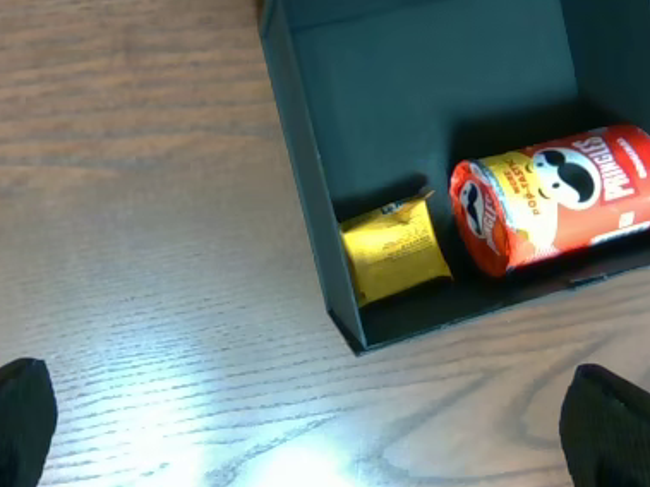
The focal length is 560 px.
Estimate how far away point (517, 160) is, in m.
0.308
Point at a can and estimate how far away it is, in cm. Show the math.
Position in the image: (558, 196)
Edge pixels: (546, 143), (580, 250)
Span in pixels = sqrt((580 - 546)^2 + (250 - 143)^2) = 112 px
Real span: about 6.1 cm
Distance from the camera = focal length * real span / span in pixels = 560 * 6.1 / 112 = 30.5 cm
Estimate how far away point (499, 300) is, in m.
0.289
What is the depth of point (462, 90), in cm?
35.6
